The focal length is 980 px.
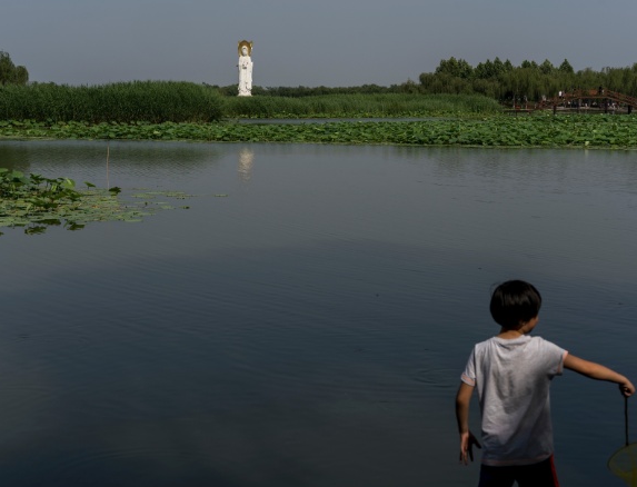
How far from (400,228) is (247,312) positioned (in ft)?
15.9

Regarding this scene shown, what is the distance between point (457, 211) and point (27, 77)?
6501 centimetres

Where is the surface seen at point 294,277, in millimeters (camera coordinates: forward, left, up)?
(8696, 217, -301)

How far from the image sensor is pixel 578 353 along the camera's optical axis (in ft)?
20.9

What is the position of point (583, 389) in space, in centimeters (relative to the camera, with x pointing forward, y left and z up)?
(553, -150, -83)

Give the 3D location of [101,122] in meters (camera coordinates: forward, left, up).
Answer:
(40.15, 8.89, 4.95)

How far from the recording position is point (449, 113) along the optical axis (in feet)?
205

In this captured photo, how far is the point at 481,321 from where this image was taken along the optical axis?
23.2 ft

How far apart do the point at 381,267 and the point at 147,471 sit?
197 inches

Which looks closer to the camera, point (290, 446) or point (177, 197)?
point (290, 446)

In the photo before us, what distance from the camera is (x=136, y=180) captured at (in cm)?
1810

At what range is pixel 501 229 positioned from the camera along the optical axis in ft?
38.8

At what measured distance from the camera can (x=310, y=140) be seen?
103ft

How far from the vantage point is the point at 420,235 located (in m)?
11.3

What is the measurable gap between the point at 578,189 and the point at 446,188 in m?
2.26

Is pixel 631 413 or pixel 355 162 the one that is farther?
pixel 355 162

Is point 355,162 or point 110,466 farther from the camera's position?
point 355,162

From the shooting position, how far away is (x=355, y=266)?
925 centimetres

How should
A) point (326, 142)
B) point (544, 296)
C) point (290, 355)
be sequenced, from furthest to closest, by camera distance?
point (326, 142), point (544, 296), point (290, 355)

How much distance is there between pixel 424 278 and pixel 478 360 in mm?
5395

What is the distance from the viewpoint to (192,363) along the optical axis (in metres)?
6.02

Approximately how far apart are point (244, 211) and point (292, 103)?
43452 millimetres

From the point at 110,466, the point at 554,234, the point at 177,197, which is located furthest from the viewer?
the point at 177,197
